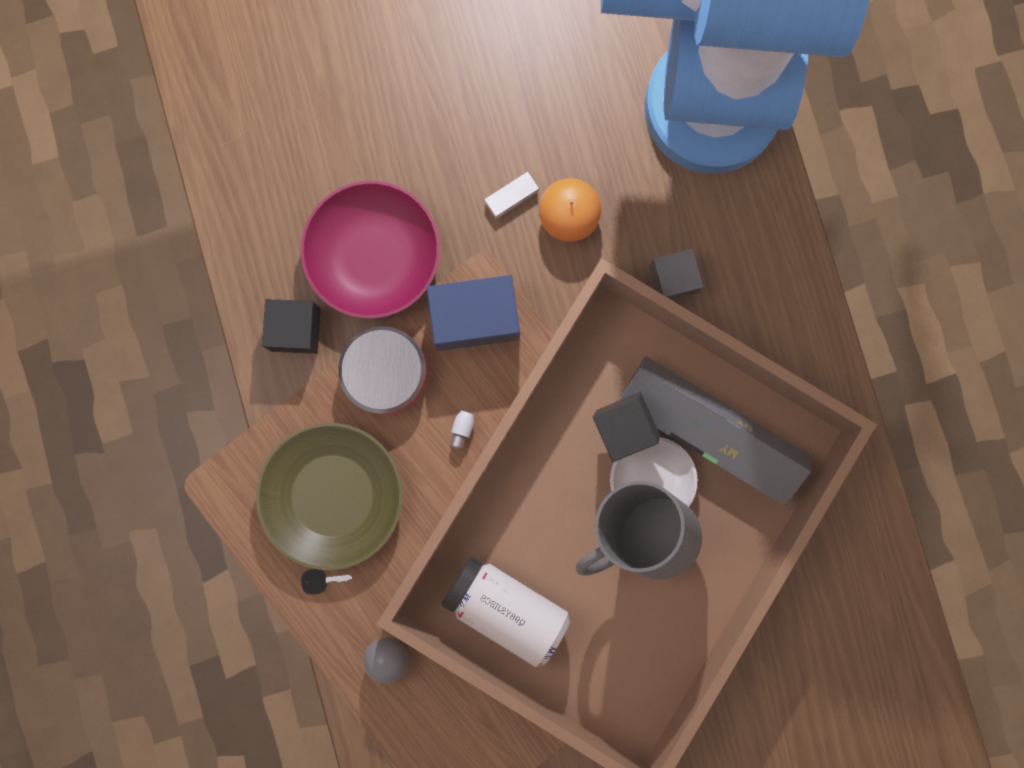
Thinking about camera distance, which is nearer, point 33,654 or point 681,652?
point 681,652

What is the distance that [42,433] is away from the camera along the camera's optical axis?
2.118m

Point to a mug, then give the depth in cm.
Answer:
[644,533], 113.6 cm

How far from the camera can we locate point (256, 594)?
2.095m

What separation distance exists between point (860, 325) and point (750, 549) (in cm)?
107.9

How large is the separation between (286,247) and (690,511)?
0.478 m

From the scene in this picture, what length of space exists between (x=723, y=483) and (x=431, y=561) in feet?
0.978

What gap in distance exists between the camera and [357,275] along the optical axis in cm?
118.7

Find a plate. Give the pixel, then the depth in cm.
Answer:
[329, 496], 116.9 cm

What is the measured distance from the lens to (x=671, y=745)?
109.3 cm

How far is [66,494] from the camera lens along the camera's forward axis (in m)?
2.109

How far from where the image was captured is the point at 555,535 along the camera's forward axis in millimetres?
1167

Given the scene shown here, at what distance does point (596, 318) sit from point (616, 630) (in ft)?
1.011

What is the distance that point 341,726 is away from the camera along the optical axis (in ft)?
3.790

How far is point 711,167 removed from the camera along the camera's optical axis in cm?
117.2

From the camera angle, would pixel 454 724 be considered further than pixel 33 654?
No

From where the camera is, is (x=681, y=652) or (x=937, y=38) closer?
(x=681, y=652)

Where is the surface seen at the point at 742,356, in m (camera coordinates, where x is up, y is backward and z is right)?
(0.026, -1.113, 0.217)

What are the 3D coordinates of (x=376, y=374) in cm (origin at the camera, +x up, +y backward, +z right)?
(0.9, -114.7, -13.1)
